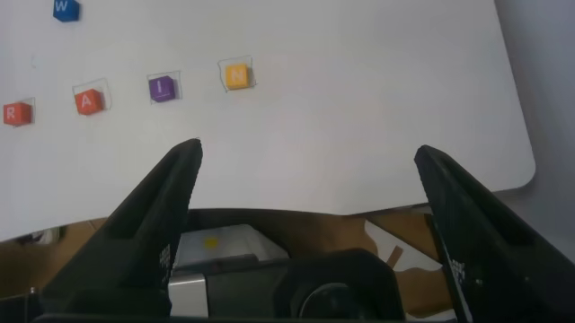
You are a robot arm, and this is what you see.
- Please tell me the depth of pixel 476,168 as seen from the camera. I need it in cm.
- 36.9 centimeters
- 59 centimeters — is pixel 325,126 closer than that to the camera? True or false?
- true
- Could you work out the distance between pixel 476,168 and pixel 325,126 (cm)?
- 20.0 centimeters
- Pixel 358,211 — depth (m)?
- 0.382 meters
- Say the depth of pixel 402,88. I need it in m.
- 0.388 meters
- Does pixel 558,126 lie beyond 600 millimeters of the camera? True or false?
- false
